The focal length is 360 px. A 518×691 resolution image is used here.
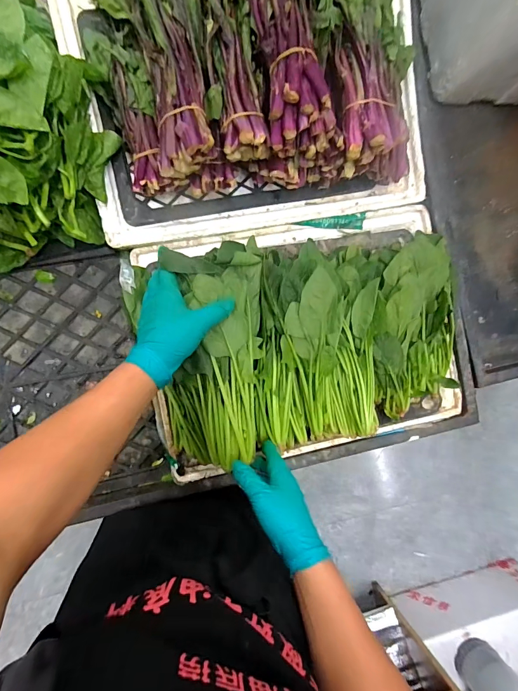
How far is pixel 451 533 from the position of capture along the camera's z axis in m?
1.279

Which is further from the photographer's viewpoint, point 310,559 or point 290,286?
point 290,286

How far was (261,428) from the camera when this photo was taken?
0.525m

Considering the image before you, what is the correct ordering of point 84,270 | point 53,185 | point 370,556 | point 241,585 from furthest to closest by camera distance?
point 370,556 > point 84,270 > point 53,185 > point 241,585

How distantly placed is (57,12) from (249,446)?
2.109 feet

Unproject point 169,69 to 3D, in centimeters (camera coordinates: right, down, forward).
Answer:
(-10.5, -32.1, 41.7)

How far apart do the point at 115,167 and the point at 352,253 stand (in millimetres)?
381

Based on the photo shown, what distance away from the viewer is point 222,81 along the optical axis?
0.444m

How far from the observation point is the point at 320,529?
1.303 m

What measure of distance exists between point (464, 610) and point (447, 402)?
954mm

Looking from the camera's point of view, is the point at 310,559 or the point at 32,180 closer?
the point at 310,559

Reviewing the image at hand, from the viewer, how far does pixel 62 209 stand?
1.570 feet

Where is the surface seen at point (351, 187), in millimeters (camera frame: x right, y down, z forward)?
(153, -261, 590)

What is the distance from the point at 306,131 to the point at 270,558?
1.727 feet

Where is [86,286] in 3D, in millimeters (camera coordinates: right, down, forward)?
(-280, -95, 580)

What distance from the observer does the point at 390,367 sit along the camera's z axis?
0.546m

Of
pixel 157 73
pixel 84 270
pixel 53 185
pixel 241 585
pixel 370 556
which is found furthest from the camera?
pixel 370 556

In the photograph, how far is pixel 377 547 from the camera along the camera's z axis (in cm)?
125.9

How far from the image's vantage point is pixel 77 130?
467 mm

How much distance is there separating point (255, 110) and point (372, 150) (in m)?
0.168

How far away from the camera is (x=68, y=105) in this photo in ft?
1.481

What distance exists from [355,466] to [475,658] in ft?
1.911

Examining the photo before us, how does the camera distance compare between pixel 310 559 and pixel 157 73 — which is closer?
pixel 310 559
